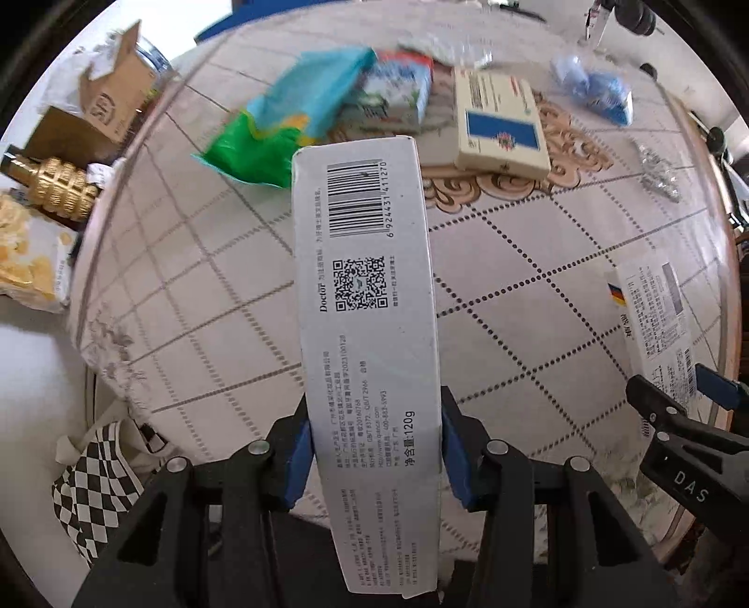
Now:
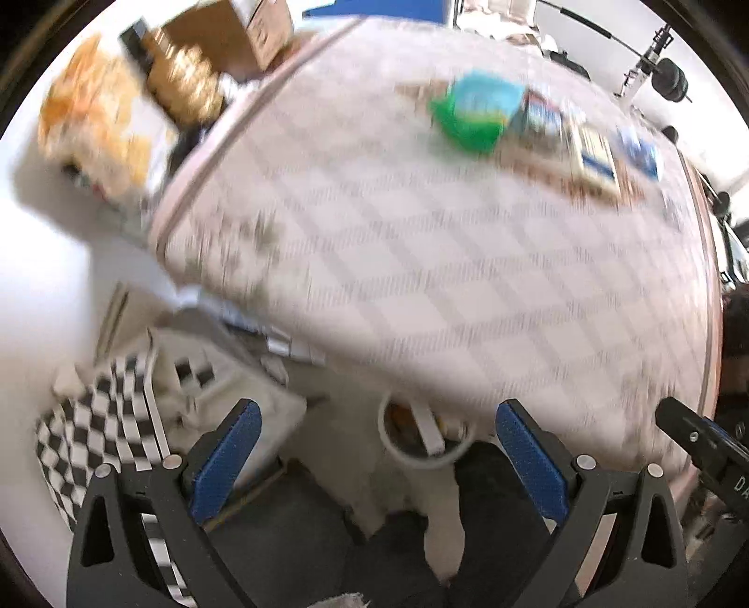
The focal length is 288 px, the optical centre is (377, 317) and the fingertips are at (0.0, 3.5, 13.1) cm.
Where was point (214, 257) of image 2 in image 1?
[103, 361]
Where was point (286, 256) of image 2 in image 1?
[136, 357]
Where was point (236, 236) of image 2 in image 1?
[110, 343]
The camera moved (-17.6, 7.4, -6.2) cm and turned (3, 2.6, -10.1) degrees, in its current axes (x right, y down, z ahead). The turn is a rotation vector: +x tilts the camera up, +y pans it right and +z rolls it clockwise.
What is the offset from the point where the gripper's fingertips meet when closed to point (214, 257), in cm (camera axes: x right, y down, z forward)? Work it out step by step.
Same point in image 1: (103, 361)
Lens distortion: too large to triangulate
Depth ≈ 27.4 cm
Right of the camera ≈ -17.8 cm
Down from the camera ≈ -6.5 cm
Offset = (right, down, depth) - fingertips = (-17.8, -6.5, 27.4) - (0.0, 3.5, 13.1) = (-17.8, -10.0, 14.3) cm
If I closed now, would that point be between the fingertips? no
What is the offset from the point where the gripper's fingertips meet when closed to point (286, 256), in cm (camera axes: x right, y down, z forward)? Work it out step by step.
Same point in image 1: (136, 357)
Lens distortion: too large to triangulate
Depth ≈ 26.8 cm
Right of the camera ≈ -9.0 cm
Down from the camera ≈ -6.0 cm
Offset = (right, down, depth) - fingertips = (-9.0, -6.0, 26.8) - (0.0, 3.5, 13.1) = (-9.0, -9.5, 13.7) cm
If I closed now, would that point be between the fingertips? no
